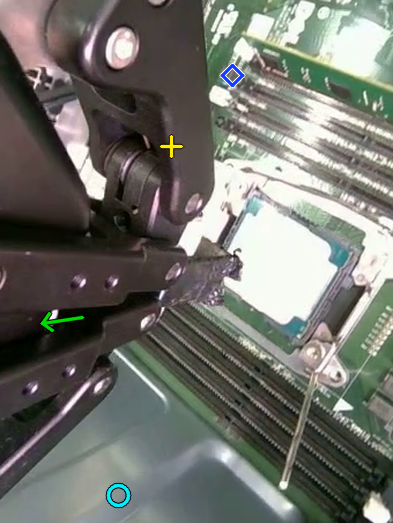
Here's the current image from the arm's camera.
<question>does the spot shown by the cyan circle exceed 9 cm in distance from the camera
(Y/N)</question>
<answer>Y</answer>
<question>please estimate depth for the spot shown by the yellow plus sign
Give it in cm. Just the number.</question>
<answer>9.5</answer>
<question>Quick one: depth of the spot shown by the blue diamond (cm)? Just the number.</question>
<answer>21.1</answer>
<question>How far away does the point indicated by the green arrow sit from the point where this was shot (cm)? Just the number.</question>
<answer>9.2</answer>
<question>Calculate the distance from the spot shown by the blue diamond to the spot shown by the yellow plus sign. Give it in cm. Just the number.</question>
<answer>13.4</answer>
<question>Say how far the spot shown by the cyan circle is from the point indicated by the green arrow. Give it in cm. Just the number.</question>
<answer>11.7</answer>
